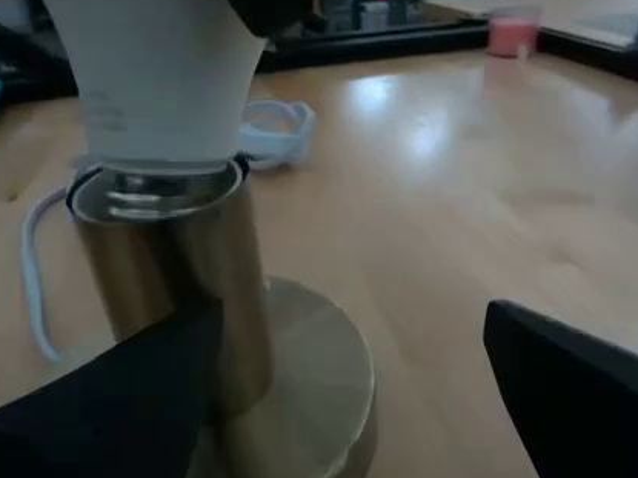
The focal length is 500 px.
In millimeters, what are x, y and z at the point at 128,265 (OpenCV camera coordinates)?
(-39, 5, 101)

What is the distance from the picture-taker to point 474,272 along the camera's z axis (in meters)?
0.21

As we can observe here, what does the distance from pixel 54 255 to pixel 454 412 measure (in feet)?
0.64

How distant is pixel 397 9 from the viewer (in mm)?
2113

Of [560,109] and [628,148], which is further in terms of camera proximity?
[560,109]

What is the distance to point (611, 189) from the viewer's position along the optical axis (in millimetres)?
263

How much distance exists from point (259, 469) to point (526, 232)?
0.17 metres

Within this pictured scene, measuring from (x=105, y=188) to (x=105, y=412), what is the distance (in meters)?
0.06

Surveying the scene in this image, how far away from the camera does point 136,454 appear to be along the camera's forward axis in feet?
0.22

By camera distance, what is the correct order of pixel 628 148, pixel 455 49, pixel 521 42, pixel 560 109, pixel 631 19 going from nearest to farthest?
pixel 628 148
pixel 560 109
pixel 521 42
pixel 455 49
pixel 631 19

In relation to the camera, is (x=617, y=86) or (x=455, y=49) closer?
(x=617, y=86)

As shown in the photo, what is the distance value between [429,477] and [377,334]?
0.184ft

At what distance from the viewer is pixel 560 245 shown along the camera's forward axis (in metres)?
0.22

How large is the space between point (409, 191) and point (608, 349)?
200 mm

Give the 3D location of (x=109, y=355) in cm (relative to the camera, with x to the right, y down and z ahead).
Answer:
(-3.2, 1.8, 7.6)

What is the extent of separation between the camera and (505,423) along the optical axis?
0.14 metres

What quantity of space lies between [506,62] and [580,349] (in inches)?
19.29

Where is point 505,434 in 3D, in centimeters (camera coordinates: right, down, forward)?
(5.2, 5.5, 14.2)

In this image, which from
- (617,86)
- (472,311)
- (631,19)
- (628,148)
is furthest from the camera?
(631,19)

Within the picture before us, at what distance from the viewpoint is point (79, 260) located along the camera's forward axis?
23.5 cm

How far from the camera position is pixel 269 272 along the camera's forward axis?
218 millimetres

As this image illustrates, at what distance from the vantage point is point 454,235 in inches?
9.15

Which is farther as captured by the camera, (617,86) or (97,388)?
(617,86)
